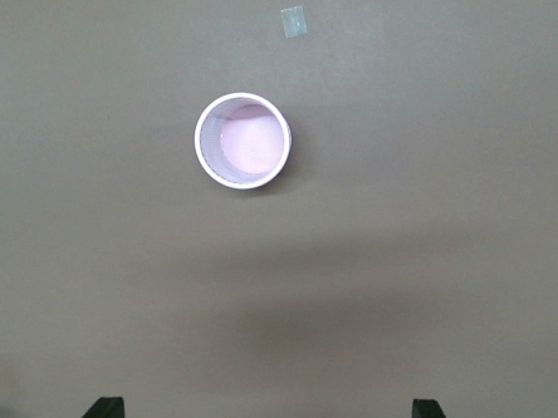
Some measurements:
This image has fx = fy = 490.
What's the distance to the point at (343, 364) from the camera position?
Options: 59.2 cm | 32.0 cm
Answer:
59.2 cm
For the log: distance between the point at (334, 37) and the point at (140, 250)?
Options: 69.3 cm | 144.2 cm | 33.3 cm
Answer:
33.3 cm
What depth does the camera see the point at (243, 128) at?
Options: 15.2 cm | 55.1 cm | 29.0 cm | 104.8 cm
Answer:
55.1 cm
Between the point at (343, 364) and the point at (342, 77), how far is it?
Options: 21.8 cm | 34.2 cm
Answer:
34.2 cm
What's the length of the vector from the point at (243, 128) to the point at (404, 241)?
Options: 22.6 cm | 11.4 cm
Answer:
22.6 cm
